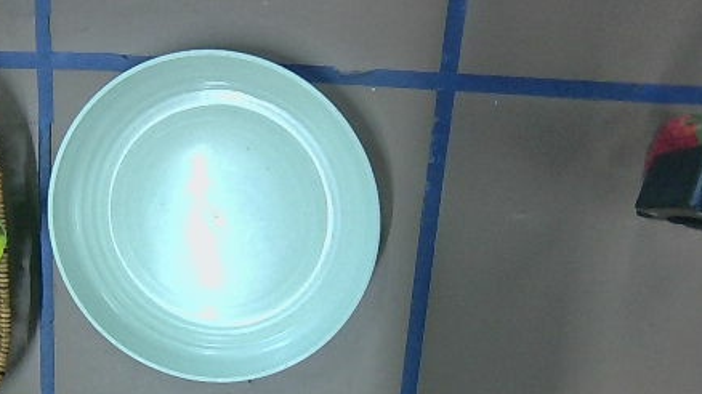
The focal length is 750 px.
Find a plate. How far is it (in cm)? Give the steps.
Pixel: (212, 212)
Opposite edges: (214, 50), (214, 381)
Apparent size = 381 - 50 = 331 px
True size: about 19.6 cm
Distance from the camera = focal length * true size / apparent size = 750 * 19.6 / 331 = 44.4 cm
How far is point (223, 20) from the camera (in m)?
0.430
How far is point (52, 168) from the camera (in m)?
0.468
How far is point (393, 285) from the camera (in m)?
0.454
